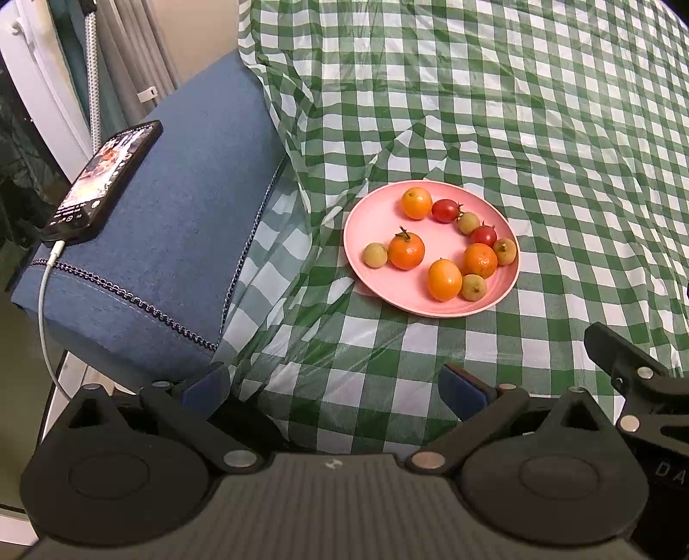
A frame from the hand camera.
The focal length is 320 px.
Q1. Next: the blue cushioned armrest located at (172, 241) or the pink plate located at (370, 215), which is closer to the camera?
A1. the blue cushioned armrest

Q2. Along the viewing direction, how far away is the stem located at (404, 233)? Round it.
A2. 13 inches

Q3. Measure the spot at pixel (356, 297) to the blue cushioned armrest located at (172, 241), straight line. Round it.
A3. 7 inches

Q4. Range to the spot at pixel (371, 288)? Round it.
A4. 12 inches

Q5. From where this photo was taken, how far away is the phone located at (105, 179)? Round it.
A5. 8 inches

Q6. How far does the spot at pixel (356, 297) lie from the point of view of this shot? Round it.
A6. 13 inches

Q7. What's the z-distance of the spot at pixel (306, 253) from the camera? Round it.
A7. 13 inches

